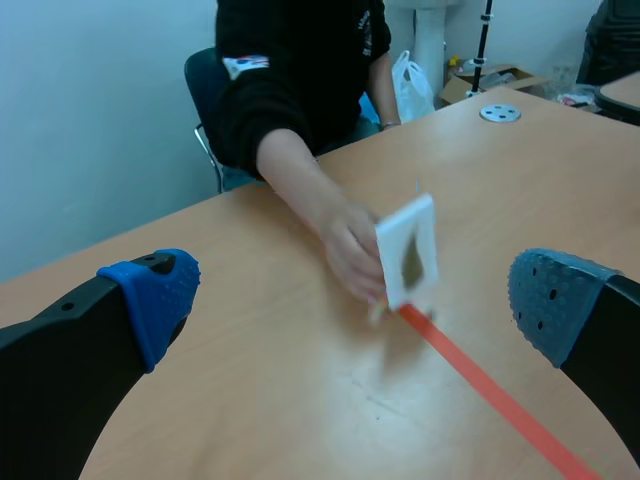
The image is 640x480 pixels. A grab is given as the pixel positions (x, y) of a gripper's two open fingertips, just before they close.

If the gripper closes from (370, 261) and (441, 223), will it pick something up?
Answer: Yes

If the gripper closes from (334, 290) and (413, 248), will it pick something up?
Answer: No

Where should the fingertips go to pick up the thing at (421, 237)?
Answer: [[365, 260], [443, 222]]

